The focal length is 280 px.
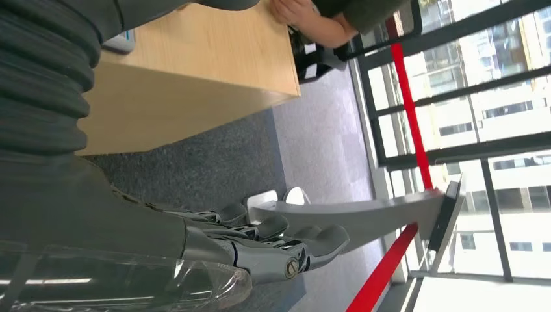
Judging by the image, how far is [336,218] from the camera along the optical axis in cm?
130.6

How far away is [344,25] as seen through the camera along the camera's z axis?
2.825 ft
